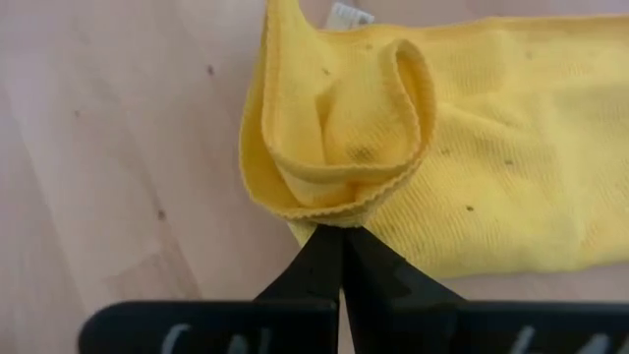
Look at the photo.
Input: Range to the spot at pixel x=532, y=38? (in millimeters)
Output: 158 mm or so.
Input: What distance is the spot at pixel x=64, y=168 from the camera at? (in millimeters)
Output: 154 mm, roughly.
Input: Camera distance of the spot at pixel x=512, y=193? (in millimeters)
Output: Roughly 128 mm from the viewpoint.
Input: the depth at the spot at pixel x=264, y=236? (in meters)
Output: Maybe 0.144 m.
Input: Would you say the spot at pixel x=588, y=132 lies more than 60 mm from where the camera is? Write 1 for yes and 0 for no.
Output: 1
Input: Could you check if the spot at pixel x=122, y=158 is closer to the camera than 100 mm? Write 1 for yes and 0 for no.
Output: 0
